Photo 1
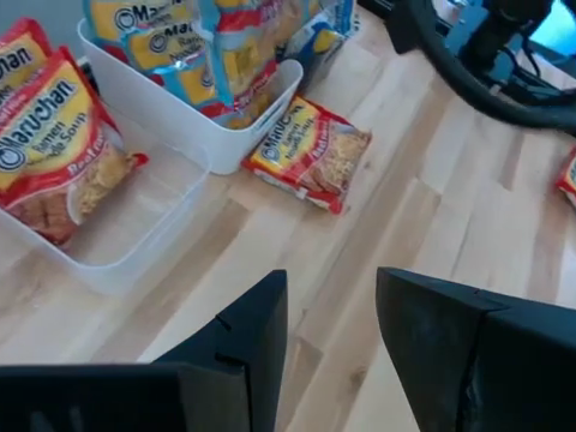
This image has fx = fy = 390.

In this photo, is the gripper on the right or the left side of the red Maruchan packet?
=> right
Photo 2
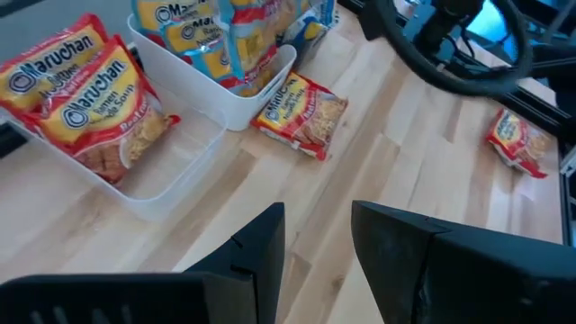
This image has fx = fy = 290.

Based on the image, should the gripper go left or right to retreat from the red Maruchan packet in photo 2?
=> right
